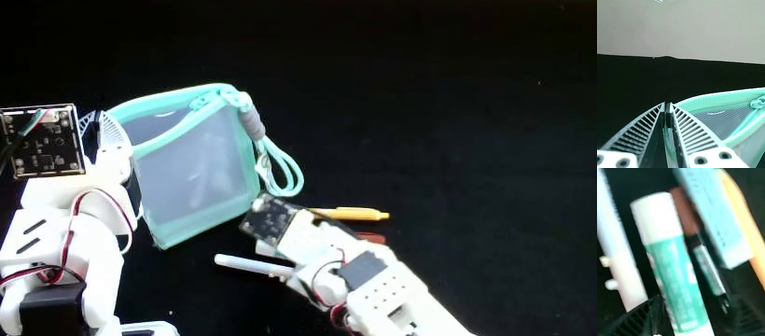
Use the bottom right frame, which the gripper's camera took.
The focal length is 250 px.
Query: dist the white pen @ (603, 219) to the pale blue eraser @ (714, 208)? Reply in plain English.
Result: Straight-line distance, the white pen @ (603, 219) to the pale blue eraser @ (714, 208): 62 mm.
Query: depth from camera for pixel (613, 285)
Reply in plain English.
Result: Pixel (613, 285) sits 139 mm from the camera.
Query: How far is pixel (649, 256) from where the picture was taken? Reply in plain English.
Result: From the look of it, pixel (649, 256) is 141 mm from the camera.
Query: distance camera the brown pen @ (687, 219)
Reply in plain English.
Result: The photo places the brown pen @ (687, 219) at a depth of 146 mm.
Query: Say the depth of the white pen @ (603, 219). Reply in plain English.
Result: The camera is separated from the white pen @ (603, 219) by 136 mm.
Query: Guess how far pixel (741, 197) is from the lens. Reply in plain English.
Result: Seen from the camera, pixel (741, 197) lies at a depth of 151 mm.
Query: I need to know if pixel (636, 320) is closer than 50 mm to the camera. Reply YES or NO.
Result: NO
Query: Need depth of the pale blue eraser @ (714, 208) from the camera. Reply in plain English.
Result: Seen from the camera, the pale blue eraser @ (714, 208) lies at a depth of 141 mm.
